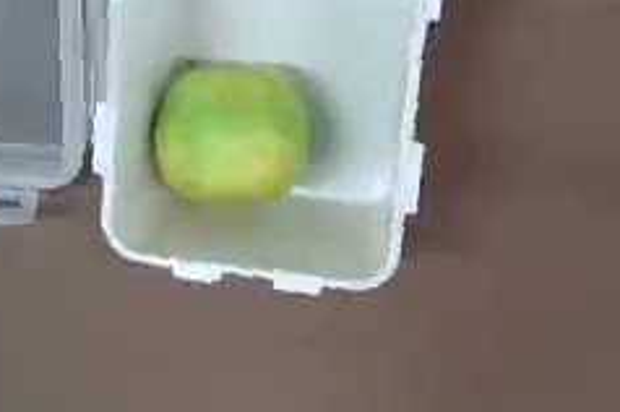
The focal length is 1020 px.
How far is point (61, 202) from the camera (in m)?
0.610
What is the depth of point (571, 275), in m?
0.609
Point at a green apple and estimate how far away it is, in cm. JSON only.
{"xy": [230, 126], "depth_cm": 51.0}
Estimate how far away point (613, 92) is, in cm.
58.2
